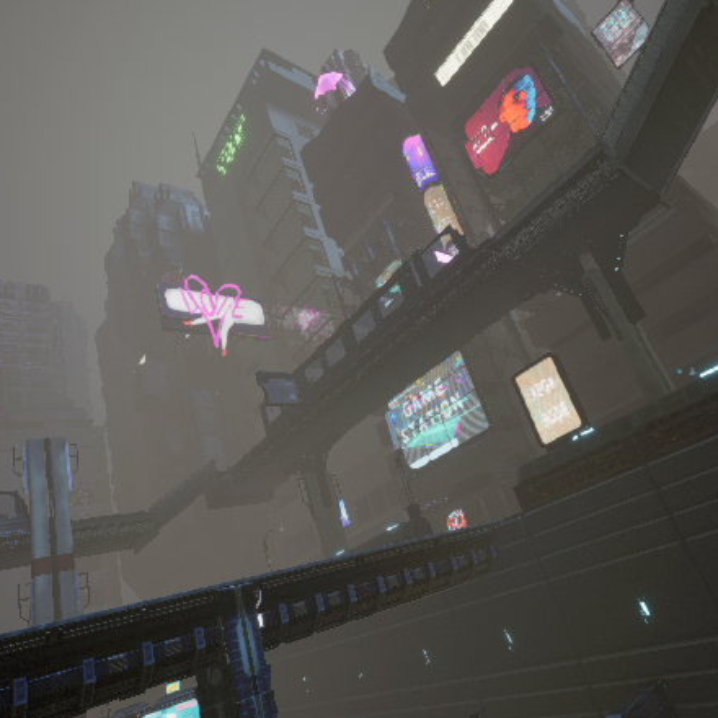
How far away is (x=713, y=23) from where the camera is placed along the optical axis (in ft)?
68.6

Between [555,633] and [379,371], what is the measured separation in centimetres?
1731

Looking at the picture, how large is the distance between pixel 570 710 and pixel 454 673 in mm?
6340

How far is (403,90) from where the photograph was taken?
47.1 meters

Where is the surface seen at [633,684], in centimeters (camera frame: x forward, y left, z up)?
(1801, -1022, -1208)

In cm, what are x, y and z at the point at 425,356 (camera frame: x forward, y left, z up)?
(3237, -422, 11)

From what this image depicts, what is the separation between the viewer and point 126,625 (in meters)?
13.3

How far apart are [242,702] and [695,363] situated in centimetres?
2765

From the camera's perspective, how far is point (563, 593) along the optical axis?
2045cm

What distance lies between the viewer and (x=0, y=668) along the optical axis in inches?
458

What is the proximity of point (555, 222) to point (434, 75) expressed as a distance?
2626 centimetres

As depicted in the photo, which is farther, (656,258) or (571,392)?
(656,258)

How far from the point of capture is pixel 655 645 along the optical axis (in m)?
17.9

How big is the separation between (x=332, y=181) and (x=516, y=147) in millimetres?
23680

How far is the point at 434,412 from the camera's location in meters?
40.7

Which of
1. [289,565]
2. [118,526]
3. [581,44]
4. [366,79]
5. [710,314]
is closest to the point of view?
[710,314]

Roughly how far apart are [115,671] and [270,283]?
6191 centimetres

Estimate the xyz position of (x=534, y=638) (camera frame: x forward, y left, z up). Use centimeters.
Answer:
(2151, -765, -1216)

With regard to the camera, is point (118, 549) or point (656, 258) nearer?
point (656, 258)

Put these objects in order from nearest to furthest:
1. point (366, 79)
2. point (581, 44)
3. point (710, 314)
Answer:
point (710, 314) → point (581, 44) → point (366, 79)

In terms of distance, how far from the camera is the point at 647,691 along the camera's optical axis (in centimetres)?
1651

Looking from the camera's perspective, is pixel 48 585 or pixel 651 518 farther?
pixel 48 585

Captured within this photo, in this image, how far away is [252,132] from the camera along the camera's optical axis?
78720mm
